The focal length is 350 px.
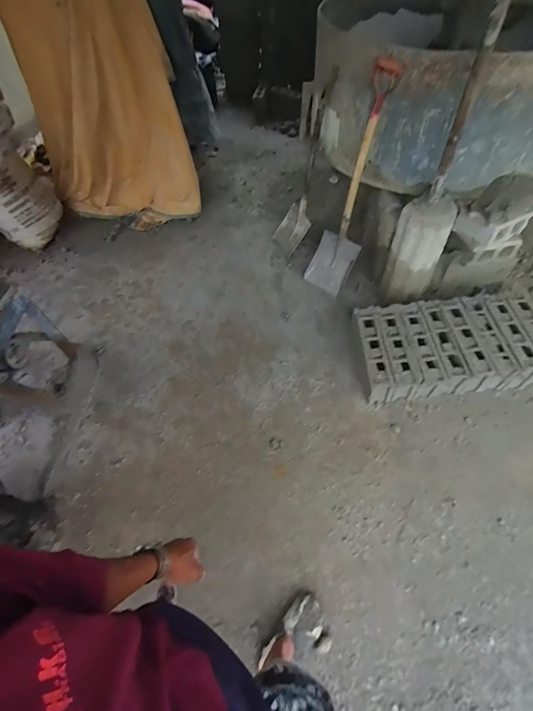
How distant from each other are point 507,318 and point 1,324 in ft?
6.858

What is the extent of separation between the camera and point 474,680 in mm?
1062

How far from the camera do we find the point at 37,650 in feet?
0.700

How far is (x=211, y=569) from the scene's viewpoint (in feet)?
4.128

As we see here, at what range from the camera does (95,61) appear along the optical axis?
208.9 cm

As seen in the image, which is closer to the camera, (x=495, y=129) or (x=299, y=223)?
(x=495, y=129)

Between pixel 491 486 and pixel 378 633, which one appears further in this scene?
pixel 491 486

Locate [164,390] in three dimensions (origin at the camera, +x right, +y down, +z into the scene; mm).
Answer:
(-503, 170, 1699)

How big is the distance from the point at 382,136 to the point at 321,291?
2.626ft

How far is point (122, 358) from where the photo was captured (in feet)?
6.033

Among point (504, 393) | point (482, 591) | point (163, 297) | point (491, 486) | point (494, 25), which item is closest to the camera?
point (494, 25)

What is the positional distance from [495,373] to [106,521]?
1.690m

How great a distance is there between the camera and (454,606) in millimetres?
1159

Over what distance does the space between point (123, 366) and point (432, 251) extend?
1.634 metres

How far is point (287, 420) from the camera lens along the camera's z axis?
1562mm

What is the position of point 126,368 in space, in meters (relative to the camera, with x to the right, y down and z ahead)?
(-0.716, 0.065, 1.774)

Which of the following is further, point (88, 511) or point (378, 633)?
point (88, 511)

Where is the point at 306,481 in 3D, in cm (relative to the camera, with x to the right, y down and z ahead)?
(16.4, 51.1, 140.5)

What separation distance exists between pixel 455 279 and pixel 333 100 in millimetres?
1110

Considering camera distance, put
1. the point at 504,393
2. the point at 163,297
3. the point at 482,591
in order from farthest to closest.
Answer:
the point at 163,297 > the point at 504,393 > the point at 482,591

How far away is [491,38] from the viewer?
42.27 inches

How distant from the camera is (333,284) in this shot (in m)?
2.027

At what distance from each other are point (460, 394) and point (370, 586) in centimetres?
90.1
